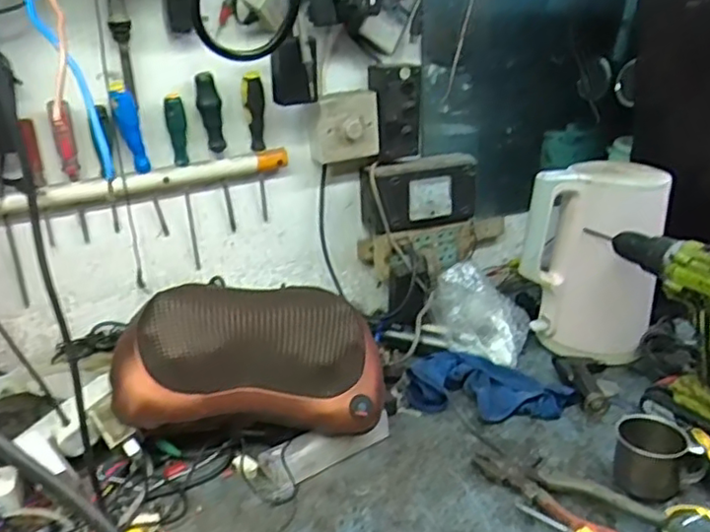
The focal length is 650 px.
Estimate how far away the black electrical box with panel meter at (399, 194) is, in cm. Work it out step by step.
Edges: (360, 202), (475, 184)
Actual size parallel to the image plane ~ 17.3 cm
Size in pixels = sqrt((475 - 360)**2 + (202 - 184)**2) = 116 px
Distance = focal length * actual size / size in pixels = 650 * 17.3 / 116 = 96.9 cm
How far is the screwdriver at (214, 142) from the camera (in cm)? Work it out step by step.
Edges: (194, 77), (236, 226)
Actual size parallel to the image plane ~ 20.0 cm
Size in pixels = sqrt((236 - 194)**2 + (226 - 77)**2) = 155 px
Distance = focal length * actual size / size in pixels = 650 * 20.0 / 155 = 83.9 cm
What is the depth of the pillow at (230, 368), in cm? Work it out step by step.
Edges: (111, 363), (382, 365)
Actual size parallel to the image plane ~ 31.2 cm
Size in pixels = sqrt((382 - 111)**2 + (365 - 363)**2) = 271 px
Distance = focal length * actual size / size in pixels = 650 * 31.2 / 271 = 74.8 cm
